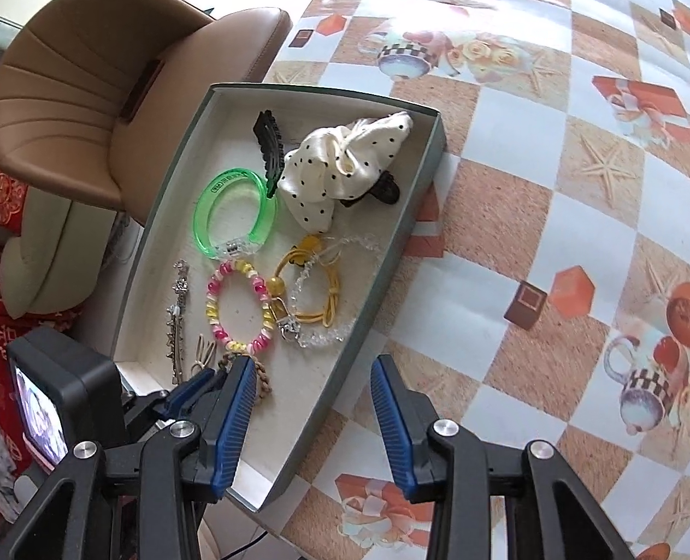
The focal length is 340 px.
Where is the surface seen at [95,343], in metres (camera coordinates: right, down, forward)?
(-1.192, 0.311, 1.270)

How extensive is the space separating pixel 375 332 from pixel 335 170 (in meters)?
0.105

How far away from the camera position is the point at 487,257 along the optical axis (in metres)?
0.196

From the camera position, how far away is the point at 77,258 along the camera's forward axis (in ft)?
3.299

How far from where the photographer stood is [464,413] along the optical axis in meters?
0.190

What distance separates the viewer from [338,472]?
0.701ft

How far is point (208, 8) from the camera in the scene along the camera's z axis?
128.5cm

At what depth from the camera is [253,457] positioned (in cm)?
23.6

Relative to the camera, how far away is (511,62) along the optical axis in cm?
19.5

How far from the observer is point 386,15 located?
23.7cm

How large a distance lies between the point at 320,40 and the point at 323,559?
1.499 ft

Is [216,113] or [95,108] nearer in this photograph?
[216,113]

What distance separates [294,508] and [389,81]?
0.347 meters

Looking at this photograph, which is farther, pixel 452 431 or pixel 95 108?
pixel 95 108

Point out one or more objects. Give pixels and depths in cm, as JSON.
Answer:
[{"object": "table", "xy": [594, 235], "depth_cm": 16.9}, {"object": "shallow grey-rimmed tray", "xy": [350, 299], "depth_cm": 22.1}, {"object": "tan chair", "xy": [91, 89], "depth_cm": 55.2}]

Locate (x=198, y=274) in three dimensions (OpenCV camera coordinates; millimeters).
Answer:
(-127, -5, 272)

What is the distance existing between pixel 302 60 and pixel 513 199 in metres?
0.223

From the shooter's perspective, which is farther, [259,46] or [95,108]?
[95,108]
